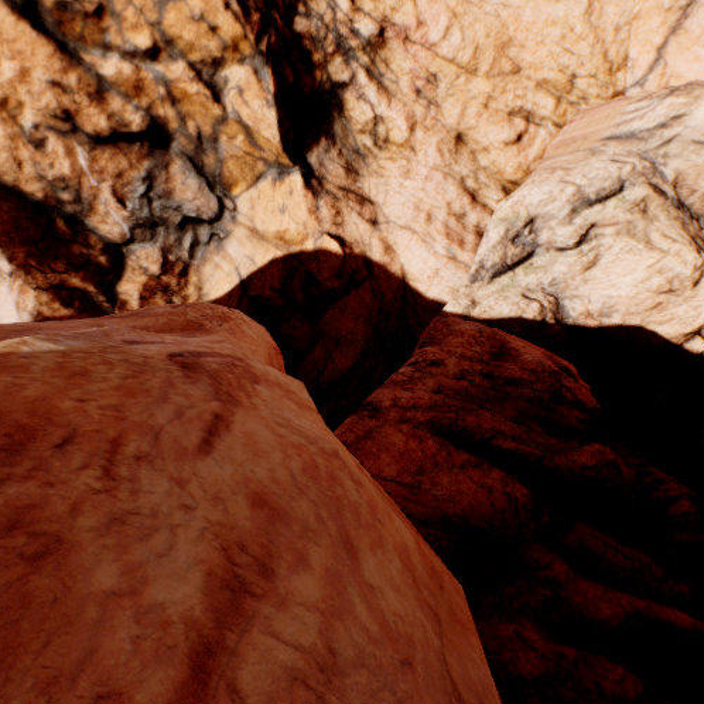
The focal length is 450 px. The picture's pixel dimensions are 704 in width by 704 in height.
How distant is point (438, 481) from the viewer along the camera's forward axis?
28.3 ft

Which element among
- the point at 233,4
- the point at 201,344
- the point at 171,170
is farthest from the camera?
the point at 171,170

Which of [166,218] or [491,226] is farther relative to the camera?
[166,218]

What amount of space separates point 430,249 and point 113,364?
13.2 metres

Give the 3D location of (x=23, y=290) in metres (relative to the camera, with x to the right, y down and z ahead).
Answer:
(-9.96, -1.91, 13.54)

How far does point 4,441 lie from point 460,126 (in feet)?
54.7

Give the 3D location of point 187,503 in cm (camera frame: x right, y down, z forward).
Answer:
(-64, 58, 180)

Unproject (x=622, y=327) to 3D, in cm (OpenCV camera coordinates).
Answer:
(797, -78, 1336)

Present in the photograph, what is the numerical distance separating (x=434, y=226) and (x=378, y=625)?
14340 mm

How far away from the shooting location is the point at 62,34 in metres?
12.2

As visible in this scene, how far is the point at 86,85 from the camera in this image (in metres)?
13.1

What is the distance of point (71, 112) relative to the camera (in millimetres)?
13500

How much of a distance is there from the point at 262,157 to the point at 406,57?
19.9ft

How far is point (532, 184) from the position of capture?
12825mm

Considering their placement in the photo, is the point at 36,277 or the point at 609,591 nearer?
the point at 609,591

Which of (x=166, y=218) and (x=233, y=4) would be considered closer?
(x=233, y=4)

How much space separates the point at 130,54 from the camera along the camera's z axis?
41.5ft

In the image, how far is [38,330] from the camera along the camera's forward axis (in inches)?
174

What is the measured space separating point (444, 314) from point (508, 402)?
367 centimetres

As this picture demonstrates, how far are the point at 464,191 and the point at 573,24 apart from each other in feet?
22.6

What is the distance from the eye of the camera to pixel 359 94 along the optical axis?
15.3m

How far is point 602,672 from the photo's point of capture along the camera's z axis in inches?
271

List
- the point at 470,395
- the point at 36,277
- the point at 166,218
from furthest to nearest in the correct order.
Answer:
the point at 166,218
the point at 36,277
the point at 470,395
